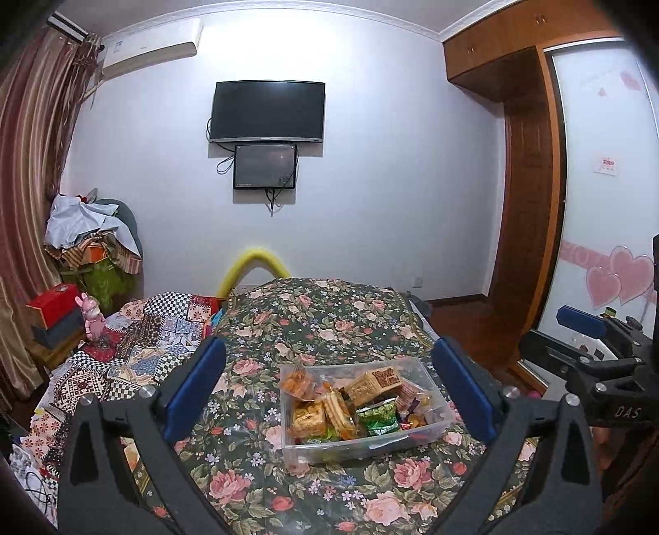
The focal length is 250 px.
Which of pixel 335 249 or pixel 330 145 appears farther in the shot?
pixel 335 249

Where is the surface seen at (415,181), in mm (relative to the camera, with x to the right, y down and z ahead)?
(645, -641, 1772)

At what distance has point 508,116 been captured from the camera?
5.411 feet

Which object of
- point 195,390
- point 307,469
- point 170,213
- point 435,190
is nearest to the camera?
point 195,390

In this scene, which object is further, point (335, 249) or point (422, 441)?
point (335, 249)

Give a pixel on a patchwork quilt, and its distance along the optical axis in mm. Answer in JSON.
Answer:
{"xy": [157, 329], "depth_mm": 874}

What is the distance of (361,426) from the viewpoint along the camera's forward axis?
319 mm

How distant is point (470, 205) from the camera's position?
194.9 centimetres

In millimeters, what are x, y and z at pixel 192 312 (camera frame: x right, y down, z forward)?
(-615, 209, 999)

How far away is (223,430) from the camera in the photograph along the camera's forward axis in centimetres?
32.6

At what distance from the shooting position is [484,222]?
6.692 ft

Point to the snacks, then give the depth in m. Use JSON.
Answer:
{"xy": [325, 416], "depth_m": 0.319}

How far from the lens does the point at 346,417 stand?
0.305 meters

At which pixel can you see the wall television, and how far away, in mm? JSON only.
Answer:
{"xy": [268, 111], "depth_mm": 1345}

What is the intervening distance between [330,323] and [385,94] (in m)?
1.660

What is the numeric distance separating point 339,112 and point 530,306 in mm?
2135

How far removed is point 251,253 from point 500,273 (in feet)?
7.112

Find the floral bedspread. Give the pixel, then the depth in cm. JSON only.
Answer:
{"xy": [330, 317], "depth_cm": 81.3}

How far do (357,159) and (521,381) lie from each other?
182.3cm

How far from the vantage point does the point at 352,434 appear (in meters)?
0.290

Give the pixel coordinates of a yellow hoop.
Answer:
[255, 264]

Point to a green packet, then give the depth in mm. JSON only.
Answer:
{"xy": [377, 418], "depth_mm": 311}

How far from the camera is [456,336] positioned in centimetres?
172.0
